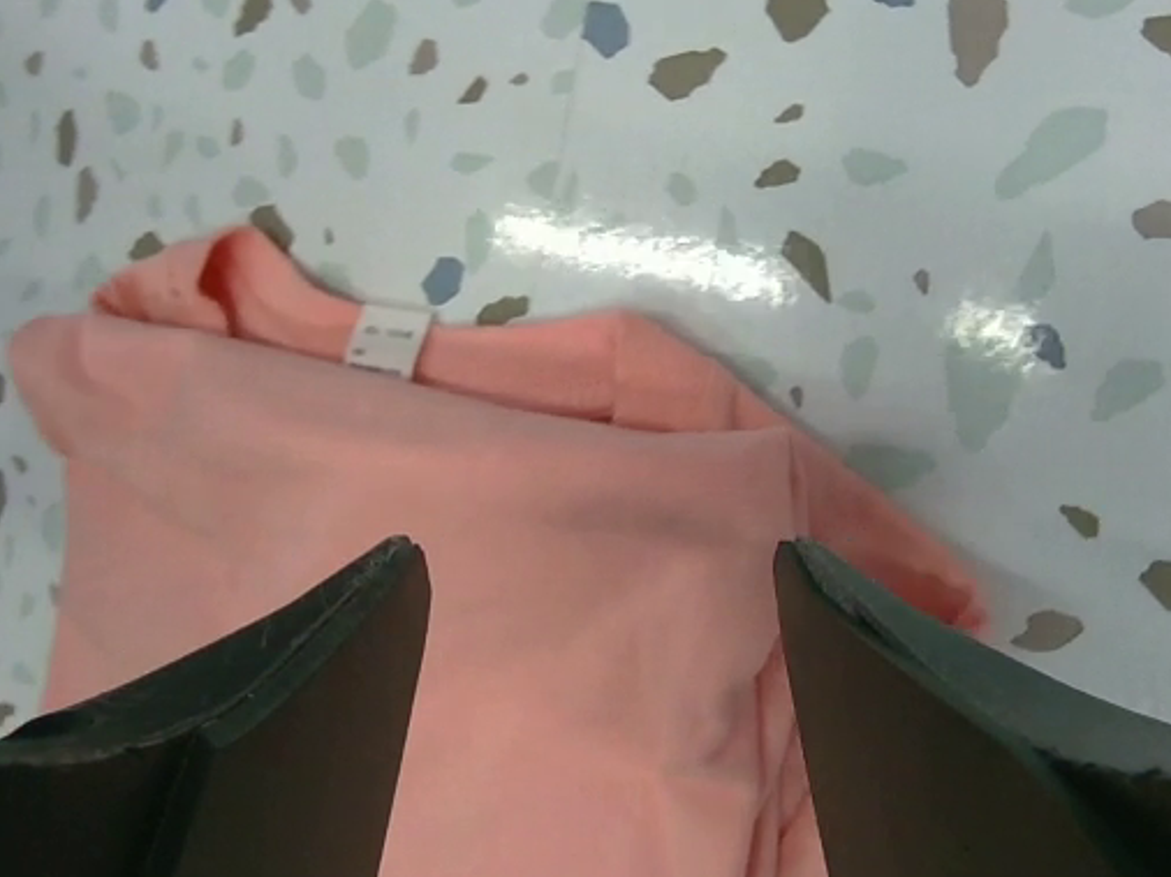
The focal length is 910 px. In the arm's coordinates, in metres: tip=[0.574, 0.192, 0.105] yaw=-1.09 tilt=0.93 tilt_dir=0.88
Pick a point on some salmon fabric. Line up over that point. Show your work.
Salmon fabric: pixel (605, 813)
Going straight down, the gripper lands at: (712, 518)
Gap right in the image ~ -0.033 m
Gap up in the image ~ -0.078 m
Image right, in the arm's axes = (cos(yaw), sin(yaw)) = (cos(-1.09), sin(-1.09)) = (0.462, -0.887)
Image up, in the arm's axes = (-sin(yaw), cos(yaw)) = (0.887, 0.462)
Move = gap right * image right + gap up * image up = -0.033 * (0.462, -0.887) + (-0.078) * (0.887, 0.462) = (-0.084, -0.007) m
Target = tip + move = (0.574, 0.192) + (-0.084, -0.007) = (0.490, 0.185) m
Distance to move = sqrt((-0.084)**2 + (-0.007)**2) = 0.084 m
Lined up to begin with (within 0.02 m)? 0.084 >= 0.02, so no
